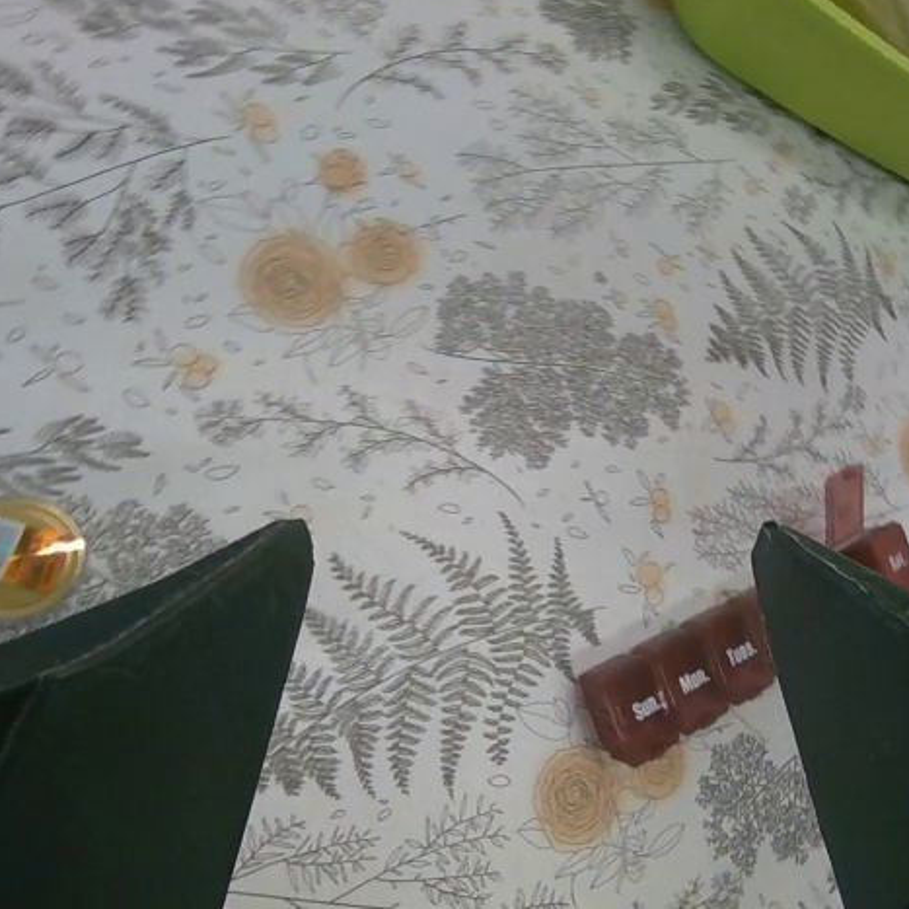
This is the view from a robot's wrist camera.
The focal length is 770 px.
To reach the organizer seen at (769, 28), the hand has to go right.
Ignoring sideways offset, the organizer is ahead of the fingertips along the gripper's axis by 33.0 centimetres.
